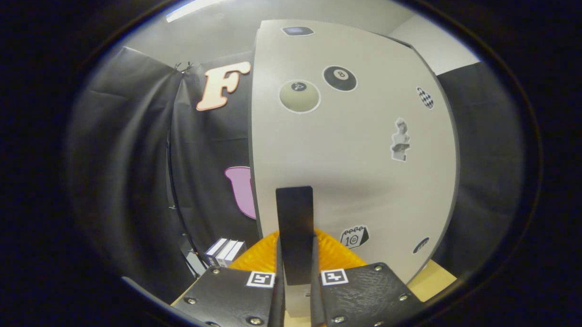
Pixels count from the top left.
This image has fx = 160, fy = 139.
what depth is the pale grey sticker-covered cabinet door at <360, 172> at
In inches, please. 6.4 in
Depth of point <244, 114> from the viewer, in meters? 0.613 m
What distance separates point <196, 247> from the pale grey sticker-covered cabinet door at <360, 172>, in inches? 35.5 in
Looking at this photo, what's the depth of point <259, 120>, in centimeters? 15.1 cm
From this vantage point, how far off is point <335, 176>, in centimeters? 16.0 cm
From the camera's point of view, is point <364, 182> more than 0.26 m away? No
